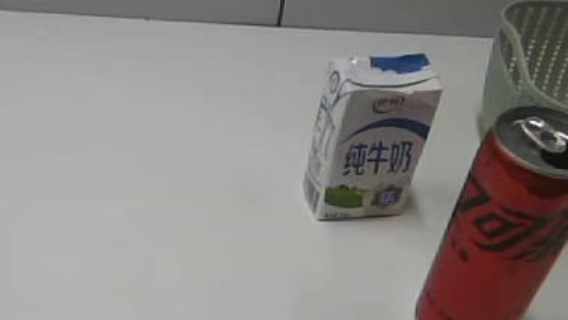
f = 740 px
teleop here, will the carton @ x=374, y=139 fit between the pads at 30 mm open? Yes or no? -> no
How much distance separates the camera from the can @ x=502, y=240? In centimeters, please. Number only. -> 36.3
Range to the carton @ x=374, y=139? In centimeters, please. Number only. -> 45.6
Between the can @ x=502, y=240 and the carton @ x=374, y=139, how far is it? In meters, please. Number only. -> 0.120
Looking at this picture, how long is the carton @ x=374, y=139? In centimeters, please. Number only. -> 10.9
